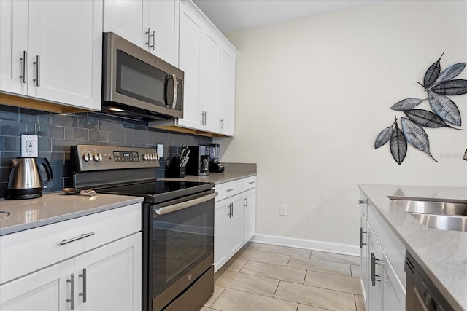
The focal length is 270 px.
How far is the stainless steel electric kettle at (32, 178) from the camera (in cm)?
126.7
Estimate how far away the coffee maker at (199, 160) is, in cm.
281.0
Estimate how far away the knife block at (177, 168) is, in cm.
253.1
